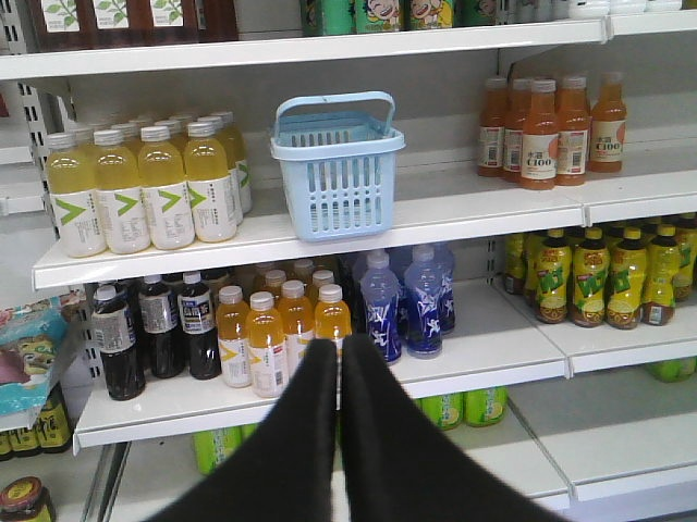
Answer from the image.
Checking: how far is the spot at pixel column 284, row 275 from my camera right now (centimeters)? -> 100.6 cm.
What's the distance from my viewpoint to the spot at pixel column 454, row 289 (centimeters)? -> 130.4 cm.
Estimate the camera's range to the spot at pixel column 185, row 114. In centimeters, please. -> 92.7 cm.
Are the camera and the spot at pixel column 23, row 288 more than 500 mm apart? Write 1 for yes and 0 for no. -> 1
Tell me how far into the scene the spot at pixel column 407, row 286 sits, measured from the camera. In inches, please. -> 39.8 in.
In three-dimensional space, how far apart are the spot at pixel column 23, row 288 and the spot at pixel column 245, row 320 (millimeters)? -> 553 mm.
